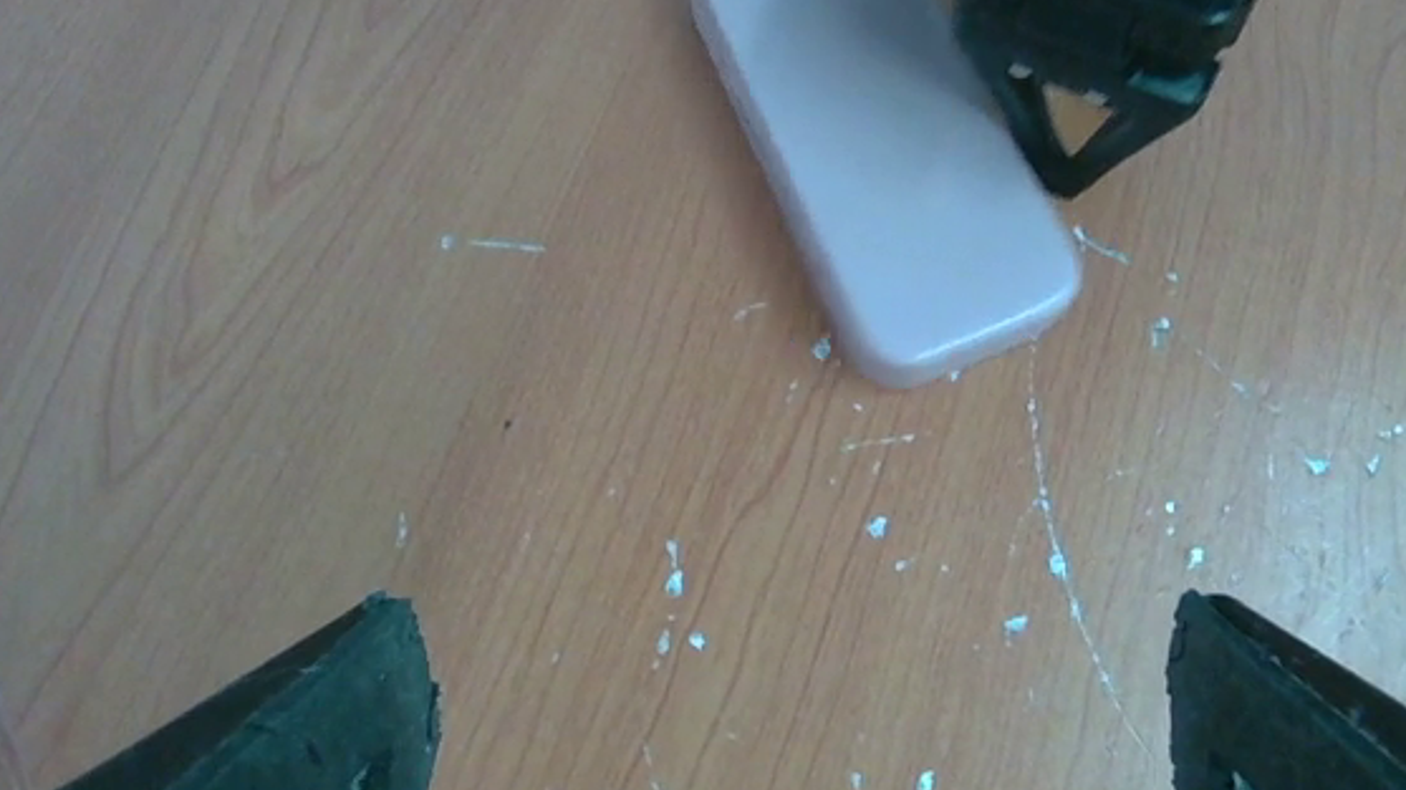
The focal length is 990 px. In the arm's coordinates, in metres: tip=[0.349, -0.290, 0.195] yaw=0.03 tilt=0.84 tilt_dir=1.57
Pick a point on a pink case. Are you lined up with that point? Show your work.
Pink case: at (879, 172)
Going straight down, the gripper lands at: (777, 701)
Offset right in the picture ~ 0.030 m
Offset up in the picture ~ 0.148 m
Picture right, in the arm's axes = (cos(yaw), sin(yaw)) = (cos(0.03), sin(0.03)) = (1.000, 0.030)
Picture up, in the arm's axes = (-sin(yaw), cos(yaw)) = (-0.030, 1.000)
Move = offset right * picture right + offset up * picture up = 0.030 * (1.000, 0.030) + 0.148 * (-0.030, 1.000) = (0.026, 0.149) m
Target = tip + move = (0.349, -0.290) + (0.026, 0.149) = (0.375, -0.141) m
Length of the move = sqrt(0.026**2 + 0.149**2) = 0.151 m
Lined up (within 0.02 m)? 0.151 >= 0.02, so no
